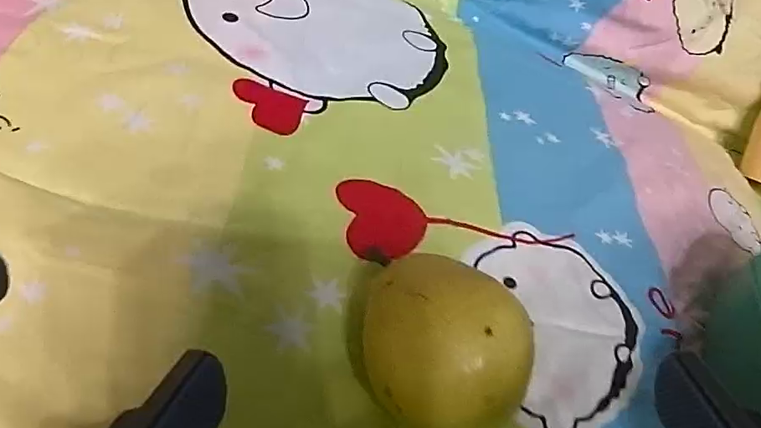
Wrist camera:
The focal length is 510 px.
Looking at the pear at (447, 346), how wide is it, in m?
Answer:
0.054 m
